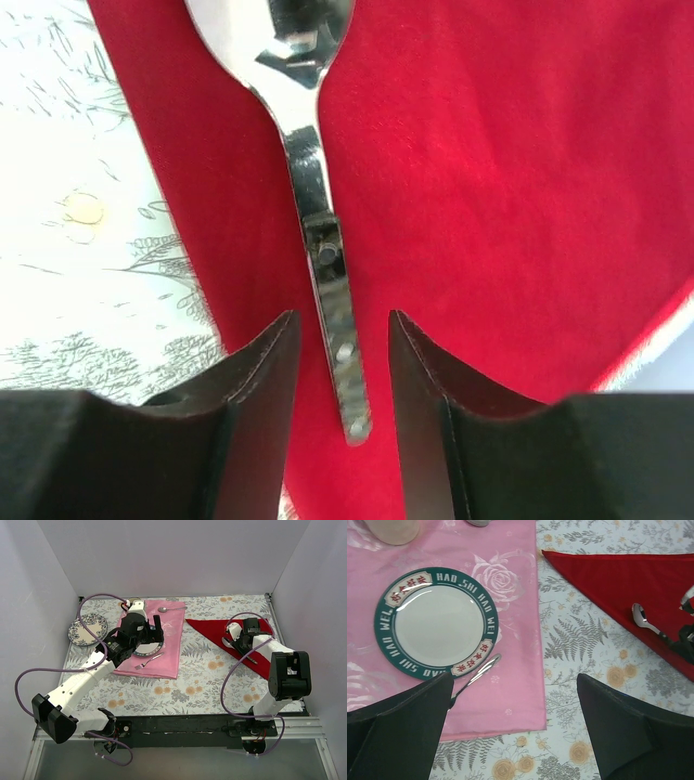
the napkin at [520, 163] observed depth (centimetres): 16
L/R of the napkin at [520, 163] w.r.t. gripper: right
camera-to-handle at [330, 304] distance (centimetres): 15
